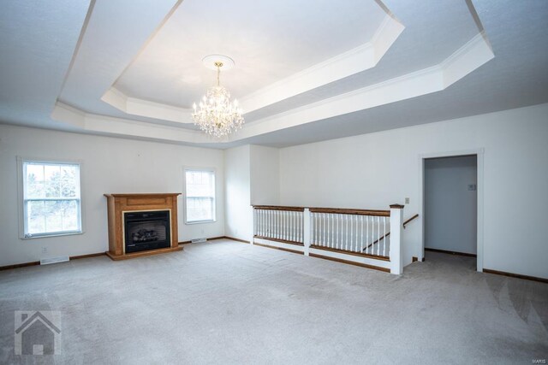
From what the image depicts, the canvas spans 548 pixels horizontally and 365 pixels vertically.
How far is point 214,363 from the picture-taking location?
231cm

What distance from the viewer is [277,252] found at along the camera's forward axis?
625cm

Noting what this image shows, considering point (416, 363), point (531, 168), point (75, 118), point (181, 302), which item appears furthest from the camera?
point (75, 118)

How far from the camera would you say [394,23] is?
2.83 metres

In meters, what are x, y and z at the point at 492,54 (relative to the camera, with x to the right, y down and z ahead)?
(2.22, -1.30, 2.71)

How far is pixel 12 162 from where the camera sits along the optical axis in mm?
5137

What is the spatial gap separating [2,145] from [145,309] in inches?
179

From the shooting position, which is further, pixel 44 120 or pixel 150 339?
pixel 44 120

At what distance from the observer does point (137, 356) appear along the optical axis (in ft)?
7.87

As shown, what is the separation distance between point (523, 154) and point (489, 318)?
287cm

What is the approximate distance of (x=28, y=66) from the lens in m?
2.83

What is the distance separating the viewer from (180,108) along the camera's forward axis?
5859mm

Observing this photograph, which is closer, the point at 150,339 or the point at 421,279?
the point at 150,339

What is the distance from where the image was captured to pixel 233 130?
6.86 metres

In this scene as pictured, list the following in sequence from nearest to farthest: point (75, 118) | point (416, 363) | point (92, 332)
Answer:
1. point (416, 363)
2. point (92, 332)
3. point (75, 118)

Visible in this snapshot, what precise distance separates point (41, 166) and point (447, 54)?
24.0 ft

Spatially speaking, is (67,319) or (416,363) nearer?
(416,363)

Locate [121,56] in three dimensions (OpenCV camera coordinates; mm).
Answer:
(-1737, -1430, 3037)

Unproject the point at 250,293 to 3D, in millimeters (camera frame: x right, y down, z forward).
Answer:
(-335, 1582, 3799)

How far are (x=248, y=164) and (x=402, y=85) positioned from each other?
4.46 meters

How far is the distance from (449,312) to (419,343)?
91 centimetres

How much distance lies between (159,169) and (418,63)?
6149 mm

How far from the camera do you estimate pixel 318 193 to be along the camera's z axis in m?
7.33
